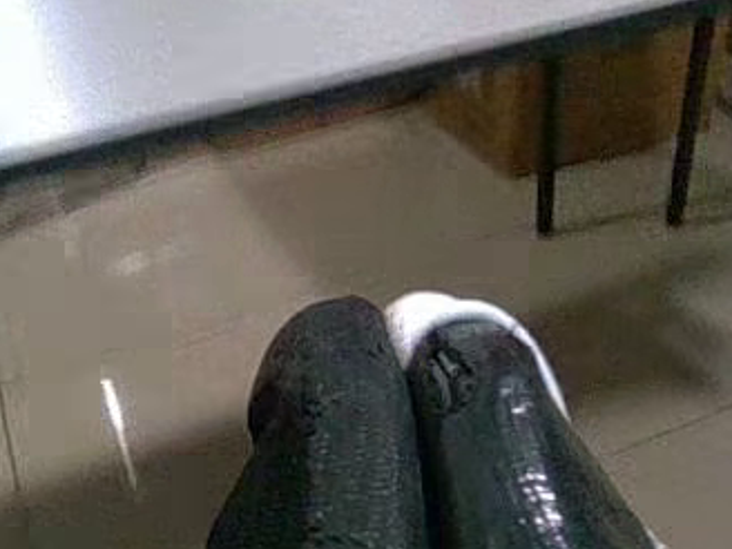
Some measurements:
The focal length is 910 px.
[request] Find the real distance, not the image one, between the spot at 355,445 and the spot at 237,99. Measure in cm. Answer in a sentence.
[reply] The actual distance between the spot at 355,445 and the spot at 237,99 is close to 43.1cm.
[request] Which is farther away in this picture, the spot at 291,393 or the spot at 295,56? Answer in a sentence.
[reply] Of the spot at 291,393 and the spot at 295,56, the camera is farther from the spot at 295,56.
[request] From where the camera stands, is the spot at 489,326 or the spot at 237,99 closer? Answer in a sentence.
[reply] Of the two, the spot at 489,326 and the spot at 237,99, the one nearest the camera is the spot at 489,326.
